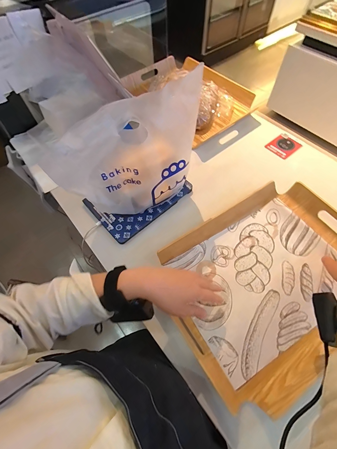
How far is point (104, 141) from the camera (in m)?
0.402
